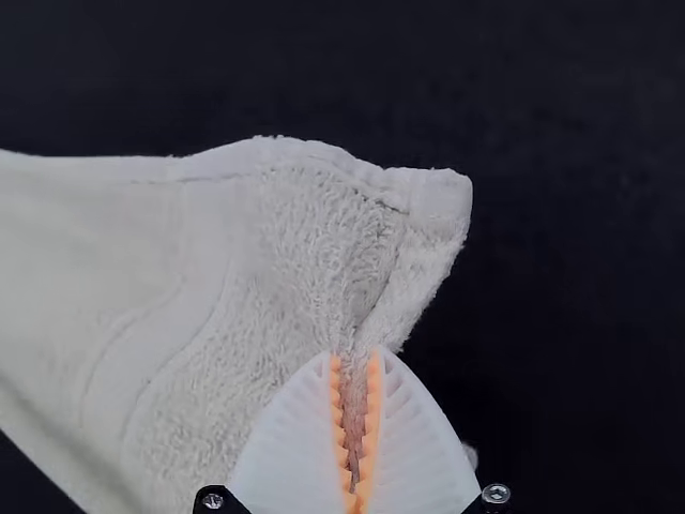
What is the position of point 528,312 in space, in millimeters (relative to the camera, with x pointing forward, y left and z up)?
(173, -54, -13)

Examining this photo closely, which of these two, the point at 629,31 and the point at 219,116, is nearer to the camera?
the point at 629,31

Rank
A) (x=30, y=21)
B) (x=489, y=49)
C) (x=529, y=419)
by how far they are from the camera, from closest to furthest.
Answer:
(x=529, y=419)
(x=489, y=49)
(x=30, y=21)

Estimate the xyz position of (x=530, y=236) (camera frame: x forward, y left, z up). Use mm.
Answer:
(181, -57, 11)

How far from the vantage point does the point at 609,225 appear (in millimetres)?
171

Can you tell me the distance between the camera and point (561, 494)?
14.9 centimetres

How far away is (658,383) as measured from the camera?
0.149 metres

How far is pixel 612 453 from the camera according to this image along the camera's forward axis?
0.482ft

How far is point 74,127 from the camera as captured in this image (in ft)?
0.999

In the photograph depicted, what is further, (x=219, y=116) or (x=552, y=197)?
(x=219, y=116)

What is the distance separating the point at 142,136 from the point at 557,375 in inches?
8.71

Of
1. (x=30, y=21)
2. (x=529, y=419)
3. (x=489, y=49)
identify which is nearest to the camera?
(x=529, y=419)

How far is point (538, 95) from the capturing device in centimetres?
19.7

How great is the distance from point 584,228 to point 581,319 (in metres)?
0.030

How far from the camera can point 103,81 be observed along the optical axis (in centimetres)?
30.8

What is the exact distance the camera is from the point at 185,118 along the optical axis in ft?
0.865

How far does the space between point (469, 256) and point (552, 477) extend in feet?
0.249

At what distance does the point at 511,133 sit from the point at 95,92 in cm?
24.4

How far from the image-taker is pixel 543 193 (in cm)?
18.3

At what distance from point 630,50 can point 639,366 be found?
120 mm

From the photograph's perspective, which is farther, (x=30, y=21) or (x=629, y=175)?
(x=30, y=21)

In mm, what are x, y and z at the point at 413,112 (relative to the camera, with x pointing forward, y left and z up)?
(214, -24, 59)

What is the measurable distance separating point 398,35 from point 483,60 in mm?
41
